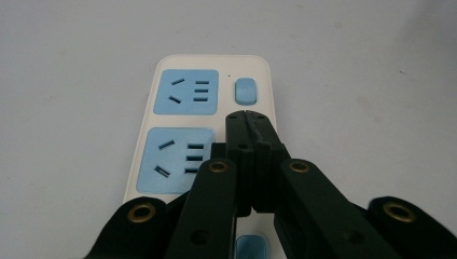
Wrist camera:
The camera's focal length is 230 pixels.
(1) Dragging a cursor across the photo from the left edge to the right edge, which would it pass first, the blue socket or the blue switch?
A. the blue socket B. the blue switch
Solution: A. the blue socket
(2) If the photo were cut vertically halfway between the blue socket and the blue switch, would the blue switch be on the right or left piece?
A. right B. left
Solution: A. right
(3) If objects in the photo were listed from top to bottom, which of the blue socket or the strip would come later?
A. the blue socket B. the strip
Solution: A. the blue socket
